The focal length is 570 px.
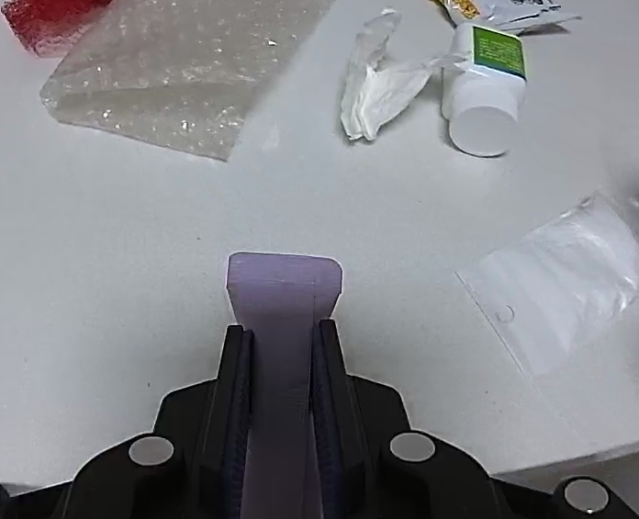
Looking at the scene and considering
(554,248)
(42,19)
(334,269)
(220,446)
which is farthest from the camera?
(42,19)

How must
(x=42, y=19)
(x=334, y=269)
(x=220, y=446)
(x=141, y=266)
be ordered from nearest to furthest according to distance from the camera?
(x=220, y=446), (x=334, y=269), (x=141, y=266), (x=42, y=19)

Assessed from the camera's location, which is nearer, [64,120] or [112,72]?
[112,72]

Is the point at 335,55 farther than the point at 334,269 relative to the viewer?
Yes

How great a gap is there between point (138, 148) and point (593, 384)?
24.3cm

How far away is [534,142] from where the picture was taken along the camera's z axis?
0.30m

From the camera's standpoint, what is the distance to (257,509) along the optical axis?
115 mm

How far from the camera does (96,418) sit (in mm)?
198

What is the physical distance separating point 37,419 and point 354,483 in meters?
0.17

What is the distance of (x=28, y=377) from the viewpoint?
0.20 m

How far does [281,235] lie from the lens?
9.85 inches

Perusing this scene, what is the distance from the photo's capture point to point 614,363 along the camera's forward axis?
0.23 m

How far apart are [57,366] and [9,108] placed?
16.1 centimetres

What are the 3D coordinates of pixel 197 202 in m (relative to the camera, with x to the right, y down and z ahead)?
(-0.056, -0.026, 0.255)

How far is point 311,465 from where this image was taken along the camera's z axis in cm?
12.0

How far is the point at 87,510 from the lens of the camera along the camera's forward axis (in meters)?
0.06

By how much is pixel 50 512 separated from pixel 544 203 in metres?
0.27

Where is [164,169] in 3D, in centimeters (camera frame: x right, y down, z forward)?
(-7.4, -4.3, 26.4)

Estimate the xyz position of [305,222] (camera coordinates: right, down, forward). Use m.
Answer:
(-0.006, -0.017, 0.255)

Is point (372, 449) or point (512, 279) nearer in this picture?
point (372, 449)

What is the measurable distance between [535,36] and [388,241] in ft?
0.73

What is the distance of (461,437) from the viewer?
8.29 inches

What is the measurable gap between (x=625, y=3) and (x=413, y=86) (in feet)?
1.04
